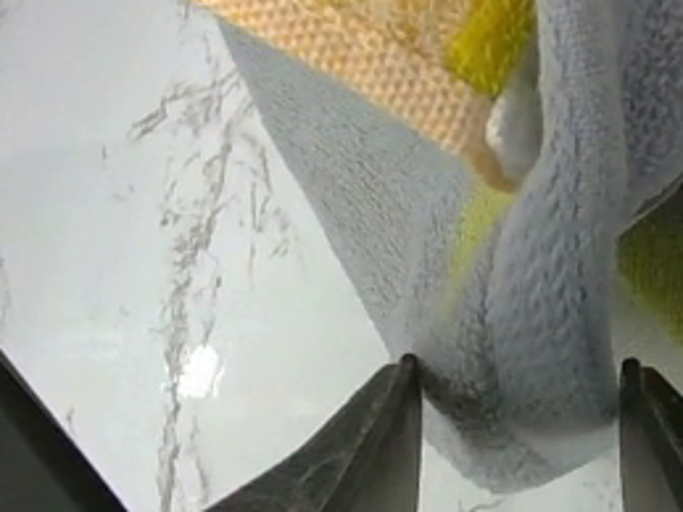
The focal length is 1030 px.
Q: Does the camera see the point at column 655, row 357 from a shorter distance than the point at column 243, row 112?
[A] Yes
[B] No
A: [A] Yes
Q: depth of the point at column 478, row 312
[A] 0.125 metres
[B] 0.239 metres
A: [A] 0.125 metres
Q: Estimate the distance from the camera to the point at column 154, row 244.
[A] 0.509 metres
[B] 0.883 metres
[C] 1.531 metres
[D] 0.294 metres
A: [D] 0.294 metres
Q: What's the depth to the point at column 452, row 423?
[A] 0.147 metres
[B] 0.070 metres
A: [A] 0.147 metres
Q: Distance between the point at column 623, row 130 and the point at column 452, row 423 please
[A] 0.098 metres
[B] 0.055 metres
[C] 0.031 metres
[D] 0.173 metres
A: [B] 0.055 metres
